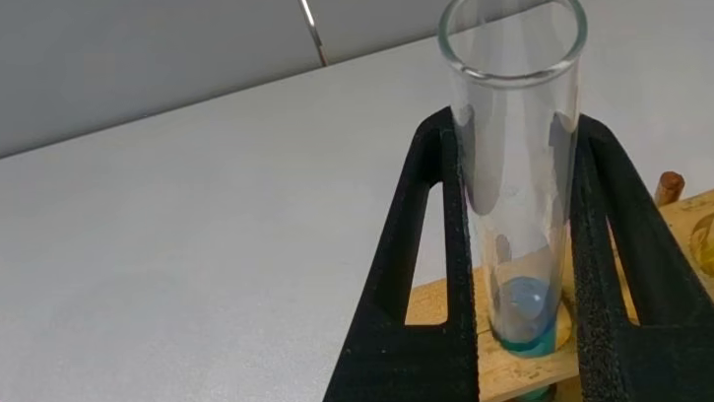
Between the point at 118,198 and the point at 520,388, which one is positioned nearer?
the point at 520,388

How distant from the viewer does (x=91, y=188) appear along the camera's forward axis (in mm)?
358

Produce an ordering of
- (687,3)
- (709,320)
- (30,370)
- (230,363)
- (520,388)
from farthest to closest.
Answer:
1. (687,3)
2. (30,370)
3. (230,363)
4. (520,388)
5. (709,320)

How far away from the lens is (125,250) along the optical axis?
331 millimetres

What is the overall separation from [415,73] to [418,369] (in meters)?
0.286

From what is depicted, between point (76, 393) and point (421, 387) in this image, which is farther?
point (76, 393)

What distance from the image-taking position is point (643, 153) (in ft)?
0.945

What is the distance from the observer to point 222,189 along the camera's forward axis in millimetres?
337

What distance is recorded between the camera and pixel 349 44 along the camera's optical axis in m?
0.358

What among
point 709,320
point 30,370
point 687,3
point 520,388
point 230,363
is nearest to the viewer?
point 709,320

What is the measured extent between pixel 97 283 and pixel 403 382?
0.276m

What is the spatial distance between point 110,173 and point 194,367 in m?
0.127

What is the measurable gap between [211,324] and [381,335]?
226mm

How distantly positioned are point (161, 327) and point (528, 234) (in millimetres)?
224

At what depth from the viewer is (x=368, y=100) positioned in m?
0.346

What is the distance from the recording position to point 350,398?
77 mm

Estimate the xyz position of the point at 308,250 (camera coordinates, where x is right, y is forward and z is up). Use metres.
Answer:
(-0.021, 0.306, -0.023)

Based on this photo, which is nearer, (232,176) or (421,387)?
(421,387)

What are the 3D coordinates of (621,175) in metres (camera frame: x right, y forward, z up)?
(0.047, 0.106, 0.004)

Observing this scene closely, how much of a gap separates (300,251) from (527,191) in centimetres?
20.5

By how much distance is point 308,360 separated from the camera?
0.277m

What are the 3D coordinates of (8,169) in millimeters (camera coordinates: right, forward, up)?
(-188, 379, 18)

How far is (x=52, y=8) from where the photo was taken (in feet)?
1.024
